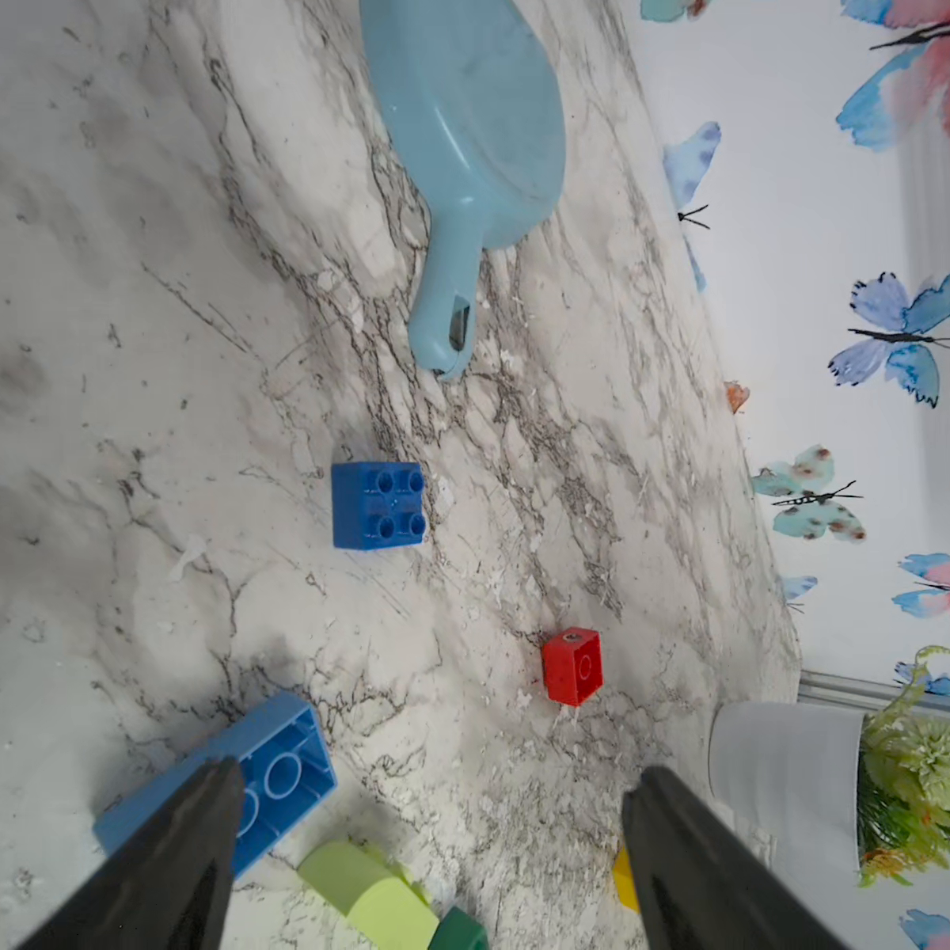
the square blue brick at [376, 504] or the upturned oblong blue brick at [289, 765] nearer camera	the upturned oblong blue brick
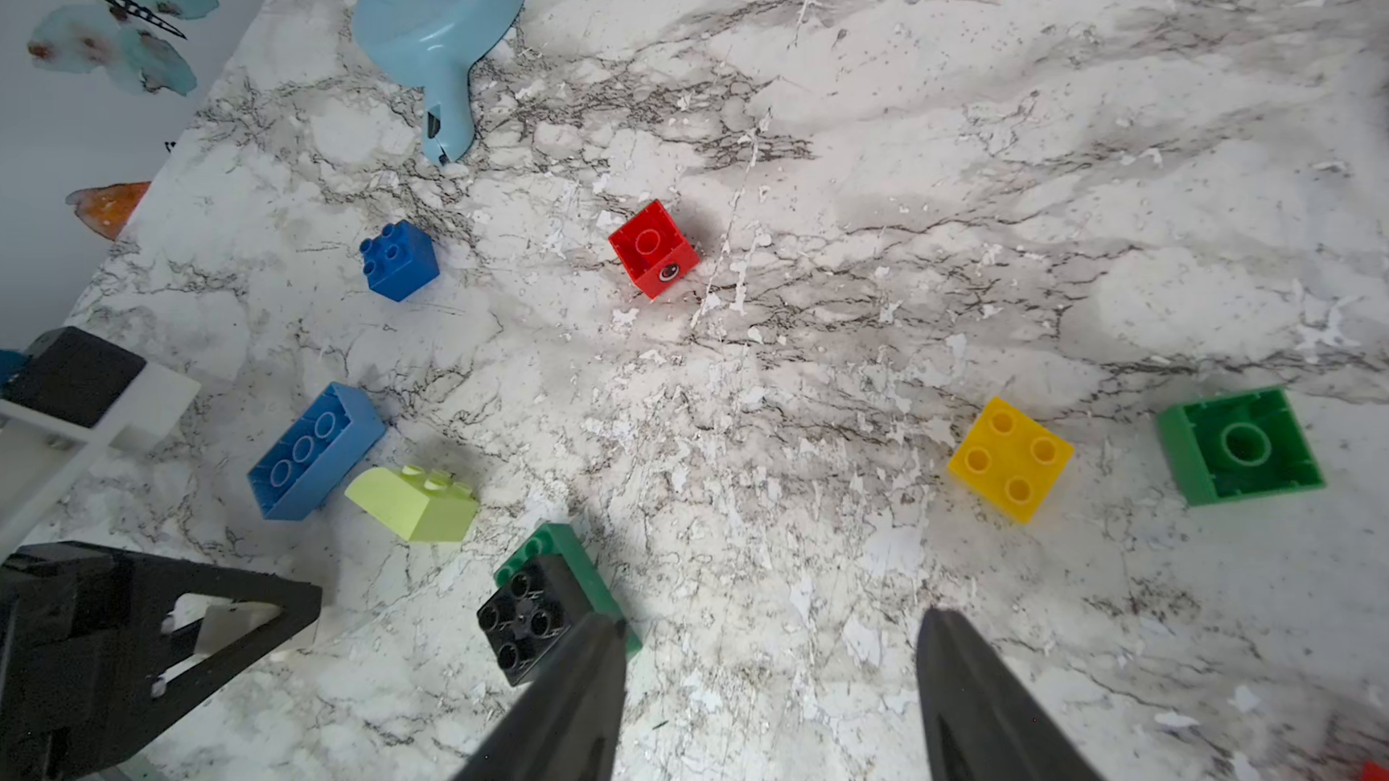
the red brick at [655, 251] or the black brick at [520, 618] nearer camera	the black brick
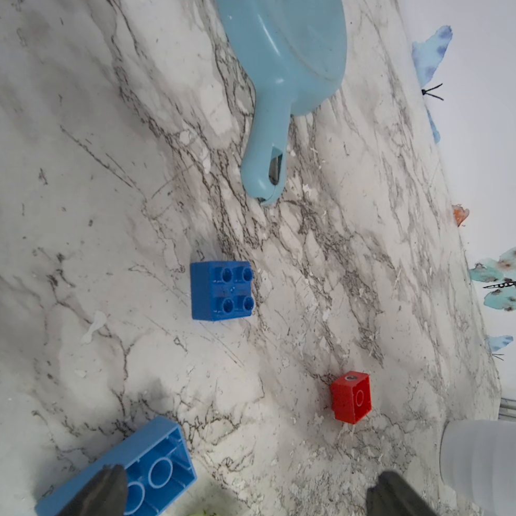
the red brick at [350, 397] or the long blue brick at [151, 470] nearer camera	the long blue brick
